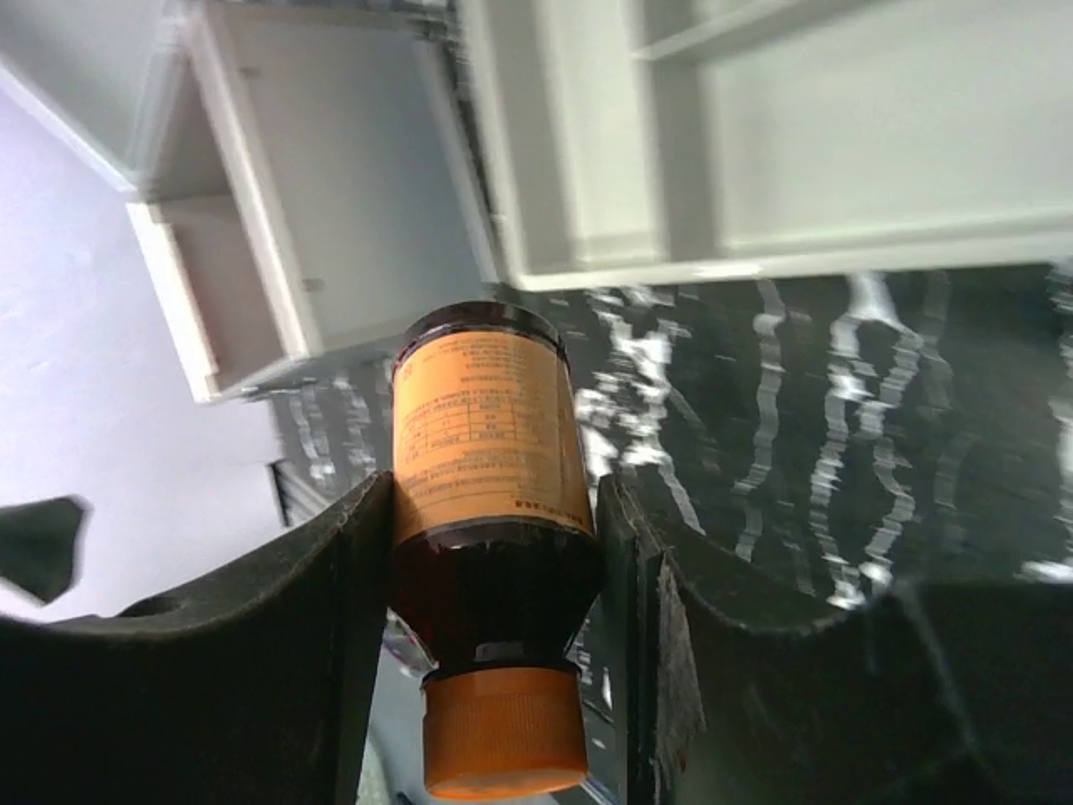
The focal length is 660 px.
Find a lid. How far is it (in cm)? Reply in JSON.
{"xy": [505, 733], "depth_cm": 10.8}
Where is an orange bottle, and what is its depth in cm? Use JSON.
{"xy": [497, 557], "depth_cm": 11.9}
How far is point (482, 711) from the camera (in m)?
0.109
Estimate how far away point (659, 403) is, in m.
0.293
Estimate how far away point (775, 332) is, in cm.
23.8
